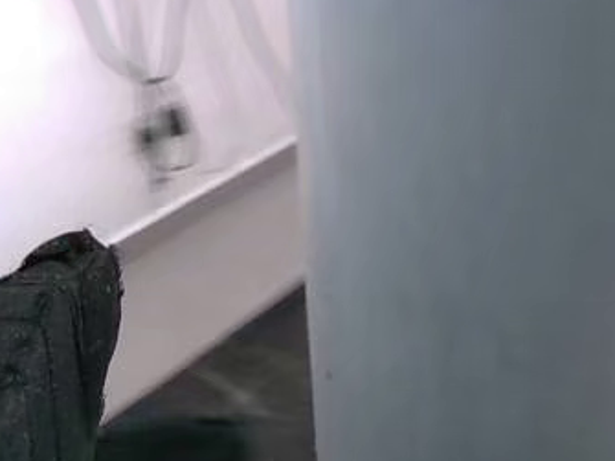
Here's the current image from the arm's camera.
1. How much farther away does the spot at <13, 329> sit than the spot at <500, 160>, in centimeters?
Approximately 2.6cm.
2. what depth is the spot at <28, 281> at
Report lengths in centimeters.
Approximately 8.7cm.
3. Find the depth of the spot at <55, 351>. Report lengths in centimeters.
Approximately 8.0cm.
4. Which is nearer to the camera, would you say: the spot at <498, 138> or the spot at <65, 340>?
The spot at <498, 138>.
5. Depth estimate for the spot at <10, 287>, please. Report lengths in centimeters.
Approximately 8.4cm.
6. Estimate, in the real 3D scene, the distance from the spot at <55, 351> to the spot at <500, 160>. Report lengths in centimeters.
Approximately 5.3cm.
